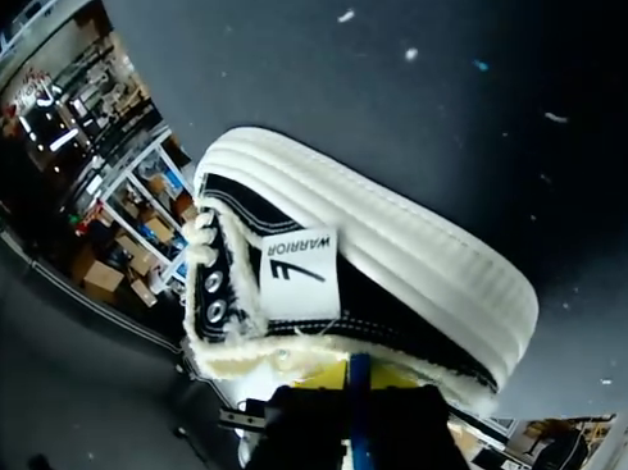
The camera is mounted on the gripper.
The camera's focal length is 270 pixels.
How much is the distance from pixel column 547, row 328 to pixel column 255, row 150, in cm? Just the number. 17.5
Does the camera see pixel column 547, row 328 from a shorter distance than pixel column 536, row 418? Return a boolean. true
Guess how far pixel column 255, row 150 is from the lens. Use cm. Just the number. 14.5
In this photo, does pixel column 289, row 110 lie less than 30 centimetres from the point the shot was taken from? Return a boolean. true
